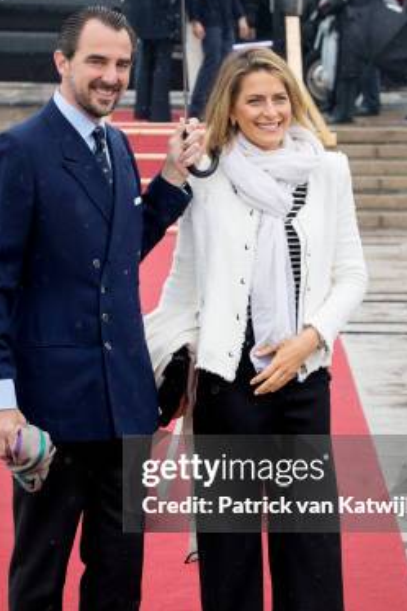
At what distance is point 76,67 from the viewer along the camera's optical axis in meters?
5.58

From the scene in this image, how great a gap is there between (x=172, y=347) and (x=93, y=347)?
0.24 meters

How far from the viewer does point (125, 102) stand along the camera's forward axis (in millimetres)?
23040

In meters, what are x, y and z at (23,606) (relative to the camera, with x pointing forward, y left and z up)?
(5.68, 0.44, -0.75)

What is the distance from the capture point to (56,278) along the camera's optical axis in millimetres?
5609

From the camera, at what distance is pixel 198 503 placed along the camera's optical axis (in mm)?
5833

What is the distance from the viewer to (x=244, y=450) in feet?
18.6

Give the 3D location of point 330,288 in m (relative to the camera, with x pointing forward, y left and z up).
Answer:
(5.84, -0.32, 0.04)

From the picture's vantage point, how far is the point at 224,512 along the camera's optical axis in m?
5.76

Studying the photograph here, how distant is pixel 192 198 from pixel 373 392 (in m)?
5.29

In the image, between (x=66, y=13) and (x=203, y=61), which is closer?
(x=203, y=61)

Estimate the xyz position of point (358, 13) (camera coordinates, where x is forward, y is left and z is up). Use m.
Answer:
(20.41, -1.38, 2.59)

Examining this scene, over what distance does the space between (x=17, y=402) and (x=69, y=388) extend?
133mm

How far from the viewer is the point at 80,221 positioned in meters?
5.61

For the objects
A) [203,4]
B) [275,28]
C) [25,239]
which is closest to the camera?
[25,239]

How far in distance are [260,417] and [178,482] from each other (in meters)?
0.30

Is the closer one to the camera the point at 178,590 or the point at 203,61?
the point at 178,590

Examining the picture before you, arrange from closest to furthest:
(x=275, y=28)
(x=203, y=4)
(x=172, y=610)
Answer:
(x=172, y=610), (x=203, y=4), (x=275, y=28)

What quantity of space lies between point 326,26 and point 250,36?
5.19 feet

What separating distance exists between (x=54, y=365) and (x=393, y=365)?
20.5ft

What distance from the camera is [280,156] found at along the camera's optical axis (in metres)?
5.73

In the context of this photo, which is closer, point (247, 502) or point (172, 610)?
point (247, 502)

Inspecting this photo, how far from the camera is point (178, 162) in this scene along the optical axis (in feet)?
18.6
